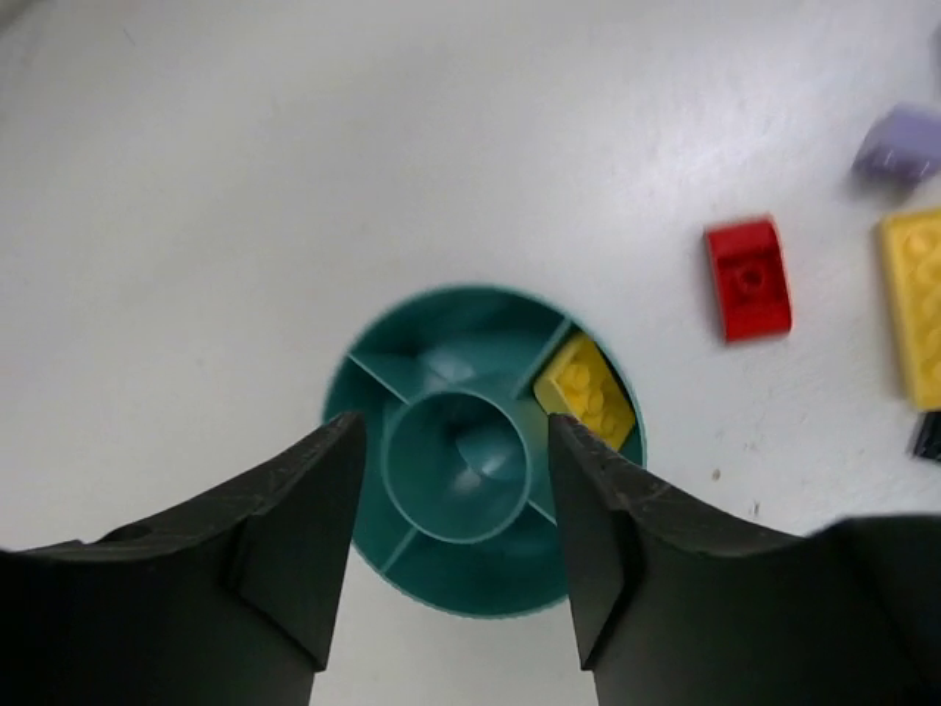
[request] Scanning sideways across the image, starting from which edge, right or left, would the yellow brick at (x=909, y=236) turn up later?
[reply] left
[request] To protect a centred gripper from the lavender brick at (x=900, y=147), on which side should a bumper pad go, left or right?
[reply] right
